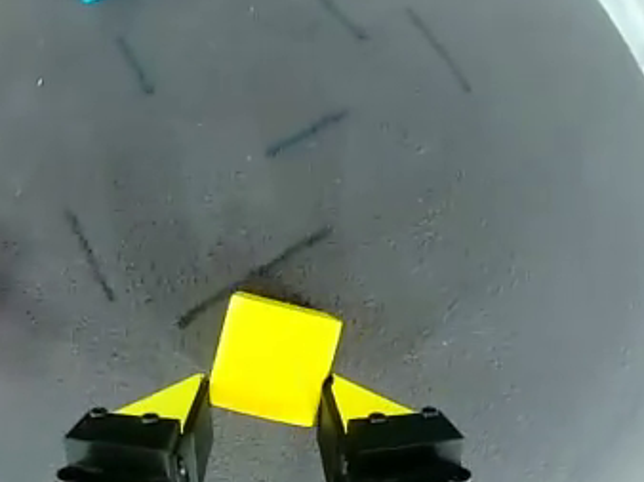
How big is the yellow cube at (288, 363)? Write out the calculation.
Physical size ~ 2.9 cm
Edge pixels: (217, 346), (328, 374)
Size in the image = sqrt((328 - 217)**2 + (374 - 346)**2) = 114 px
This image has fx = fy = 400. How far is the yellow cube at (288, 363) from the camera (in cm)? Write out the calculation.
Distance = focal length * physical size / size in the image = 400 * 2.9 / 114 = 10.2 cm
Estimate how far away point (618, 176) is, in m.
0.157
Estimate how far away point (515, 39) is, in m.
0.158
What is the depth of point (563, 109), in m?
0.156
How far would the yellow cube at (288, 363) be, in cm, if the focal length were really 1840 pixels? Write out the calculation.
Distance = focal length * physical size / size in the image = 1840 * 2.9 / 114 = 46.8 cm
